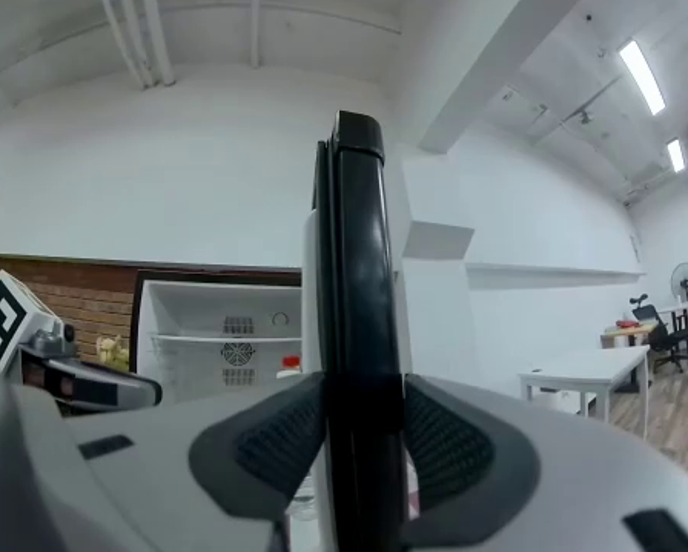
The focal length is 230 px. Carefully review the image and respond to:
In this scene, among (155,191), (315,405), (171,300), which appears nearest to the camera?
(315,405)

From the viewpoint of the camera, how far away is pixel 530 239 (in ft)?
5.071

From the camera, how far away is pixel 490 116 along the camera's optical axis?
5.802ft

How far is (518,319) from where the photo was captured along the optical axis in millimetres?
1446

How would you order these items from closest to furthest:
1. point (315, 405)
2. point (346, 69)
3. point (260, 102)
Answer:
point (315, 405) < point (260, 102) < point (346, 69)

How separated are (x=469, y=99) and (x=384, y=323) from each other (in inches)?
52.48

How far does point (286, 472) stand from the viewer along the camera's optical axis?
76 millimetres

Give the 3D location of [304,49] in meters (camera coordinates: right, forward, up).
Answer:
(-0.356, 1.377, 1.781)

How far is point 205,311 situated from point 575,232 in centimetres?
312.1

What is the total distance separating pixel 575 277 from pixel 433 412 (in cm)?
290.0

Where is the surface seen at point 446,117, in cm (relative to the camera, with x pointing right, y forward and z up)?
(53.7, 101.4, 85.0)

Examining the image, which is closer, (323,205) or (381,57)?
(323,205)

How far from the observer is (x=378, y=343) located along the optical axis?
106 mm

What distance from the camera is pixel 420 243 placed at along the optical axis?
3.839ft

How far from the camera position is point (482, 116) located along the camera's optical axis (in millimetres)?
1789

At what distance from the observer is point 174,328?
56.9cm

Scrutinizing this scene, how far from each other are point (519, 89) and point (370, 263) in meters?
2.683

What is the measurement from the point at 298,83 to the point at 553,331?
292.4cm

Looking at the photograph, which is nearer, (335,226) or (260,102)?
(335,226)

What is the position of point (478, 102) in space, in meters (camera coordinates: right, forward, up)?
(0.670, 0.883, 0.883)

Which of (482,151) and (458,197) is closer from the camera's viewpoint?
(458,197)

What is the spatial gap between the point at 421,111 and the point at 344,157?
144.4 cm

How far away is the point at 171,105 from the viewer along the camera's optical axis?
3.930ft
